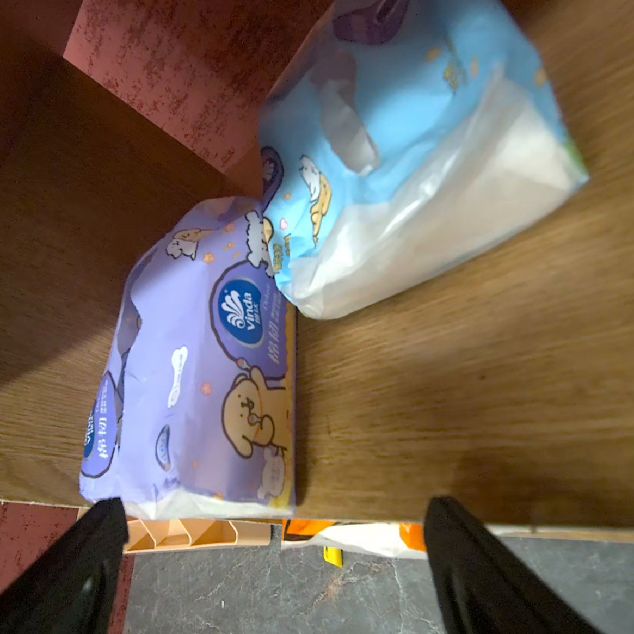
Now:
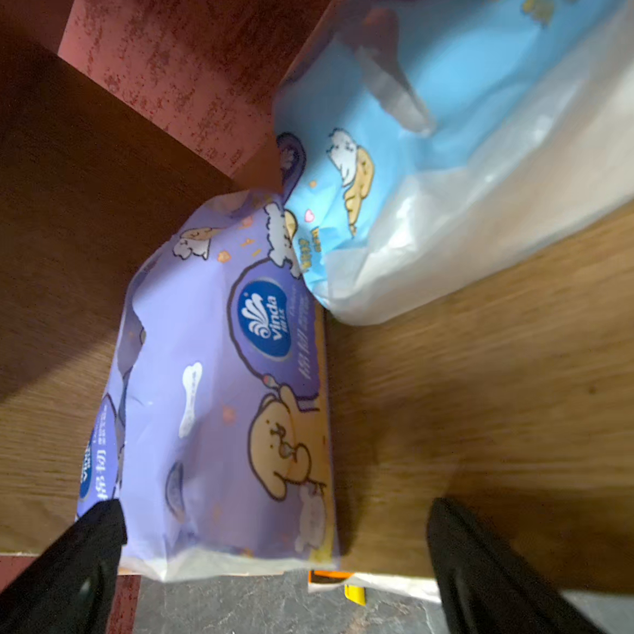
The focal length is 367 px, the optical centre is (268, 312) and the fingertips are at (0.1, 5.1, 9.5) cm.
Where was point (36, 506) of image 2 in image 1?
[46, 464]
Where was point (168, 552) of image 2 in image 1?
[157, 496]
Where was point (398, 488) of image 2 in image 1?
[344, 452]
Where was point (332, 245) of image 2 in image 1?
[298, 252]
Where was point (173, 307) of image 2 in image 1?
[165, 299]
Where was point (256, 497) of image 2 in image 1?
[227, 455]
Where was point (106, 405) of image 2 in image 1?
[107, 381]
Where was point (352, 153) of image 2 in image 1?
[316, 176]
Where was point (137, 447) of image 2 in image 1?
[133, 414]
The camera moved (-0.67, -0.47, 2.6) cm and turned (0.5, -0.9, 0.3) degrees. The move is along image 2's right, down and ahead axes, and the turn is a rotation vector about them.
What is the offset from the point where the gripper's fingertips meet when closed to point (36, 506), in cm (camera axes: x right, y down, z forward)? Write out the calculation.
In image 1: (46, 464)
Lens distortion: small
Without the rotation = (46, 464) rotated by (-0.5, 0.9, -0.3) degrees = (54, 467)
Parallax in y = 467 - 506 = -39 px
Pixels from centre = 467 - 312 = 155 px
Depth = (focal length · move down - pixels from centre · move ahead) / parallax = (367 · (-0.47) - 155 · 2.6) / (-39) = (-172.49 - 403) / (-39) = -575.49 / (-39) = 14.8 cm
Right of the camera ≈ -9.4 cm
Down from the camera ≈ 7.3 cm
Offset = (right, down, depth) - fingertips = (-9.4, 7.3, 14.8) - (0.1, 5.1, 9.5) = (-9.5, 2.2, 5.3) cm
Between the fingers? no
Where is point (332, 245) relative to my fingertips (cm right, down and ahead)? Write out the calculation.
In image 1: (298, 252)
Lens distortion: small
Without the rotation = (298, 252) rotated by (-0.5, 0.9, -0.3) degrees = (303, 255)
Parallax in x = 303 - 332 = -29 px
Pixels from centre = 303 - 268 = 35 px
Depth = (focal length · move right - pixels from centre · move ahead) / parallax = (367 · (-0.67) - 35 · 2.6) / (-29) = (-245.89 - 91) / (-29) = -336.89 / (-29) = 11.6 cm
Right of the camera = (x - centre x) · depth / focal length = (332 - 268) · 11.6 / 367 = 2.0 cm
Down from the camera = (y - centre y) · depth / focal length = (245 - 312) · 11.6 / 367 = -2.1 cm
Offset = (right, down, depth) - fingertips = (2.0, -2.1, 11.6) - (0.1, 5.1, 9.5) = (1.9, -7.2, 2.1) cm
Between the fingers? no
